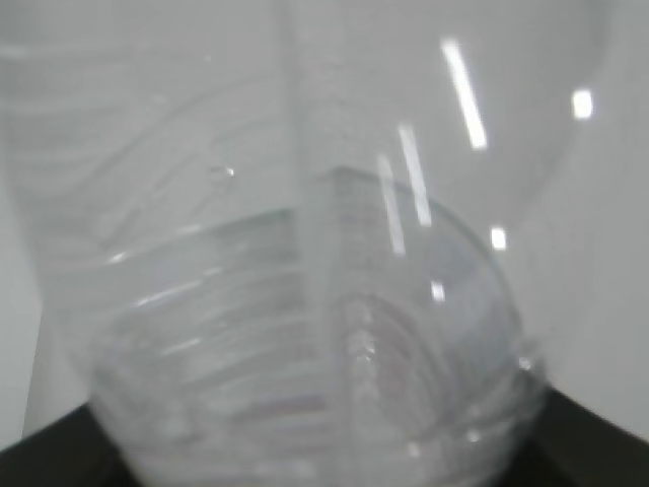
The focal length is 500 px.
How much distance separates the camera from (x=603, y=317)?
31.4cm

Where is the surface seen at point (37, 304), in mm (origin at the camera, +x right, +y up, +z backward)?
(-225, -62, -390)

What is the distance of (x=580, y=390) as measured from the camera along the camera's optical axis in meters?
0.306

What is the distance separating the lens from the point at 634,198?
326 millimetres

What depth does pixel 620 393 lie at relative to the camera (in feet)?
0.975

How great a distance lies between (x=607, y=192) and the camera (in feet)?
1.099

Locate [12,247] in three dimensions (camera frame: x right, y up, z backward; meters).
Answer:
(-0.235, -0.016, -0.376)

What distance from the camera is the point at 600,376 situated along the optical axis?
11.99 inches

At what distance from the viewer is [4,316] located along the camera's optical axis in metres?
0.371

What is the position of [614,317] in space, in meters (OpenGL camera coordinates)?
(0.178, -0.057, -0.312)

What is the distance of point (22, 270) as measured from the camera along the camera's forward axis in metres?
0.382

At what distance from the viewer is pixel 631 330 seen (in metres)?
0.305
